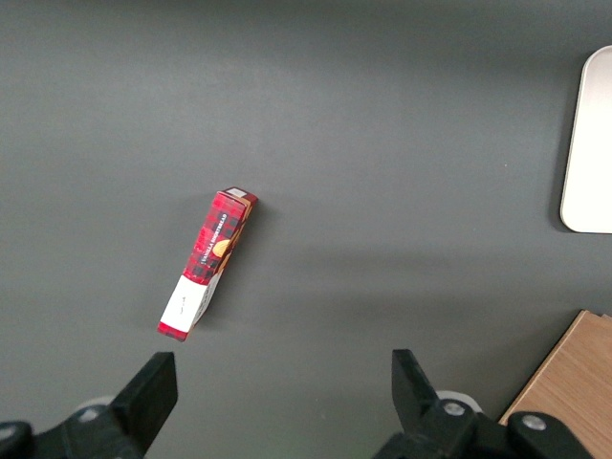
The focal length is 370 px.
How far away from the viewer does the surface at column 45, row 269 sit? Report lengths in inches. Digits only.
22.1
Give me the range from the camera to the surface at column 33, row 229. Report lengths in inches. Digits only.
21.7
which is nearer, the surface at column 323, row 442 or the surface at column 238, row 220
surface at column 238, row 220
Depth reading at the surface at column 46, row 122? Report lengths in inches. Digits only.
20.6
